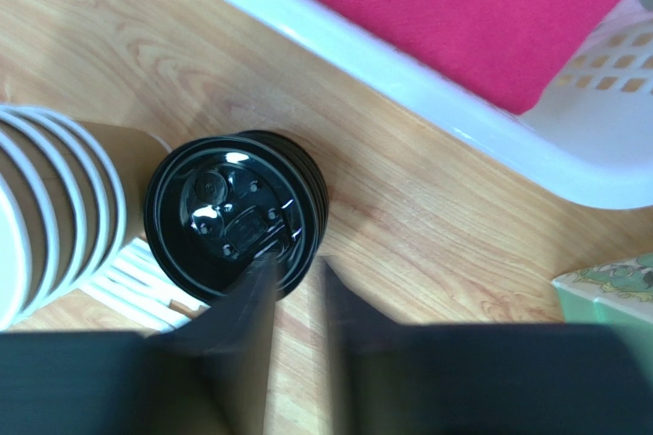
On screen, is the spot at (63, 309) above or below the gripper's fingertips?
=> below
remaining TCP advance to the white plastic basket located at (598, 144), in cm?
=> 3.3 centimetres
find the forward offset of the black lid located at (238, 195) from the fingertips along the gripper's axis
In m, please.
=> 0.056 metres
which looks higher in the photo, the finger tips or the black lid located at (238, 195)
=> the black lid located at (238, 195)
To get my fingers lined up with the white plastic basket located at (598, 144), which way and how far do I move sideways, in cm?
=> 11.4 centimetres right
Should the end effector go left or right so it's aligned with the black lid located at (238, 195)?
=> left
